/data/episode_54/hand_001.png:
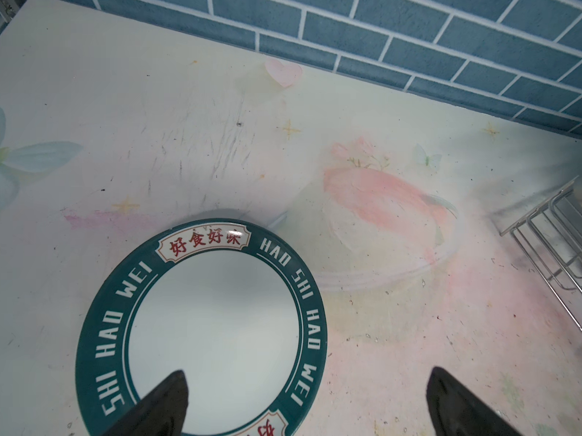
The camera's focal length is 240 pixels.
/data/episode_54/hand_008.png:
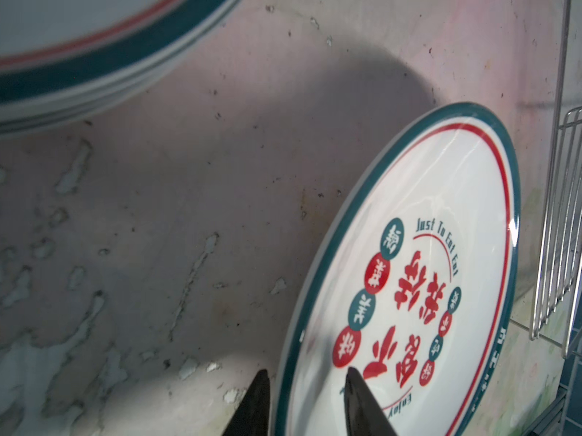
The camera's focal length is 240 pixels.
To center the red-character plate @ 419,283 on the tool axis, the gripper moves 6.9 centimetres right and 0.0 centimetres up.
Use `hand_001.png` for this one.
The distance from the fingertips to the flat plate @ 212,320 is 14.7 centimetres.
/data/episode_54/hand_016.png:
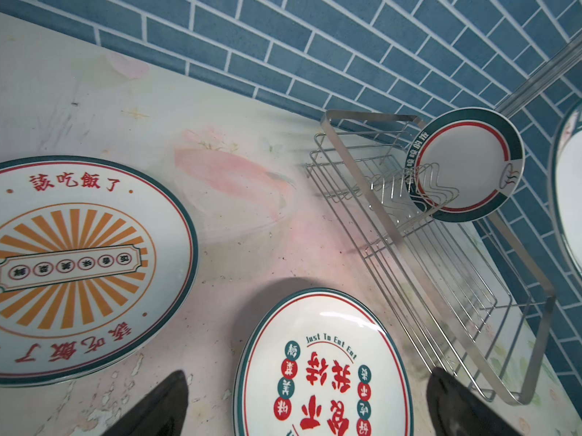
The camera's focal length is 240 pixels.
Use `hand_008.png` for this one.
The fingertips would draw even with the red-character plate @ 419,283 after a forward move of 5.7 centimetres.
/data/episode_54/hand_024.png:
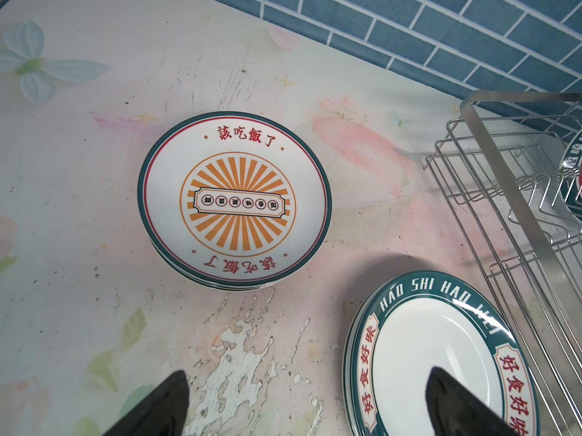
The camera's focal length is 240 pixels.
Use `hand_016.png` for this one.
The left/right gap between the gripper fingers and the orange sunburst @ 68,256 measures 19.5 centimetres left.
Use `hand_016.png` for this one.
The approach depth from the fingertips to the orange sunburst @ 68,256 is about 11.7 centimetres.
